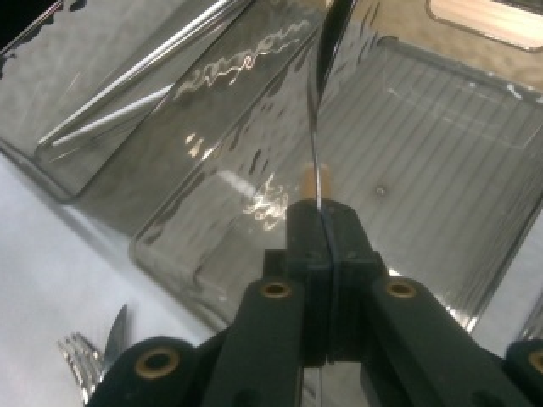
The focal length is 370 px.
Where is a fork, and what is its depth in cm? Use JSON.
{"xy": [82, 353], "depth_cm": 24.9}
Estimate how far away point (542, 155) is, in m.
0.25
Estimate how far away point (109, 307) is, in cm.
26.0
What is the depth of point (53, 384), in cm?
24.5
